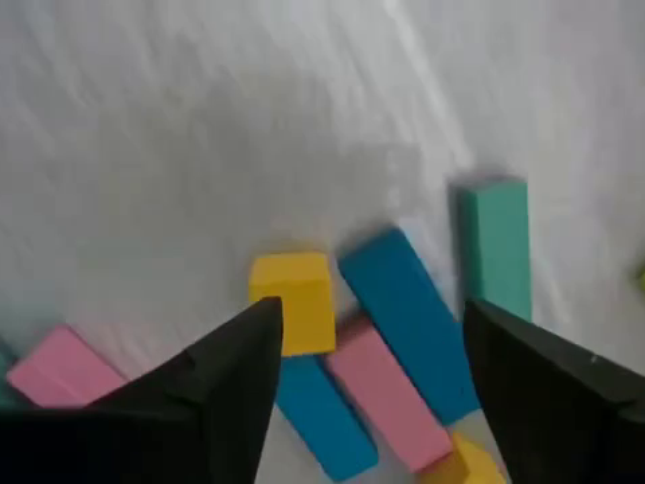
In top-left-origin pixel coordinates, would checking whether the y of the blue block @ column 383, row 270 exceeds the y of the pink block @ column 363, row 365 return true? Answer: no
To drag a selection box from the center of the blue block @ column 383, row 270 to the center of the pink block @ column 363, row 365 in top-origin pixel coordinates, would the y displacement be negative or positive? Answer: positive
